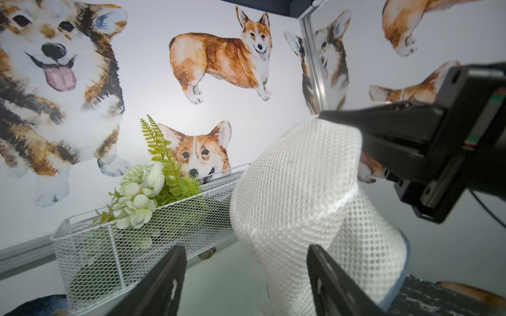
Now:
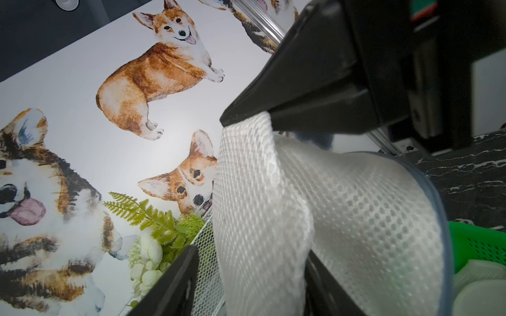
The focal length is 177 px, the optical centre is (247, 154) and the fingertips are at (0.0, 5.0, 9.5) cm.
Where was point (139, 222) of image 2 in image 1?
[155, 153]
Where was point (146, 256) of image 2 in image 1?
[150, 183]
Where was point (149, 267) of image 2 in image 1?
[146, 193]
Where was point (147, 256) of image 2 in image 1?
[151, 184]
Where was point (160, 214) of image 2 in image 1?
[173, 160]
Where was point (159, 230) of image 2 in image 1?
[168, 171]
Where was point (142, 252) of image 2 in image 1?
[149, 178]
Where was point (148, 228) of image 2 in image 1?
[161, 163]
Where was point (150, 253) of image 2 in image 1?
[156, 182]
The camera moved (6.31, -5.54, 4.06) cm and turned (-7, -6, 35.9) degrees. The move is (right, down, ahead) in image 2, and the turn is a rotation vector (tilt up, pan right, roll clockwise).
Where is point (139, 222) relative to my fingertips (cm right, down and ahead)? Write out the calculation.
In image 1: (155, 153)
Lens distortion: small
Corrected for the turn = (155, 153) rotated by (7, 6, -35.9) degrees = (187, 179)
Disparity in x = 187 - 139 = 48 px
Pixels from centre = 187 - 247 = -60 px
Depth = (focal length * move right - pixels from centre * move ahead) / disparity = (177 * 6.31 - (-60) * 4.06) / 48 = (1116.87 - (-243.6)) / 48 = 1360.47 / 48 = 28.3 cm
Right of the camera ≈ -17.3 cm
Down from the camera ≈ 10.2 cm
Offset = (right, down, depth) - fingertips = (-17.3, 10.2, 28.3) - (0.0, 5.0, 9.5) = (-17.3, 5.2, 18.8) cm
Between the fingers? no
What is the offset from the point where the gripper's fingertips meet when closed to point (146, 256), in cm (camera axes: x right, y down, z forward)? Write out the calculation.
In image 1: (150, 183)
Lens distortion: small
Corrected for the turn = (150, 183) rotated by (7, 6, -35.9) degrees = (200, 204)
Disparity in x = 200 - 146 = 54 px
Pixels from centre = 200 - 247 = -47 px
Depth = (focal length * move right - pixels from centre * move ahead) / disparity = (177 * 6.31 - (-47) * 4.06) / 54 = (1116.87 - (-190.82)) / 54 = 1307.69 / 54 = 24.2 cm
Right of the camera ≈ -13.8 cm
Down from the camera ≈ 13.1 cm
Offset = (right, down, depth) - fingertips = (-13.8, 13.1, 24.2) - (0.0, 5.0, 9.5) = (-13.8, 8.1, 14.7) cm
Between the fingers? no
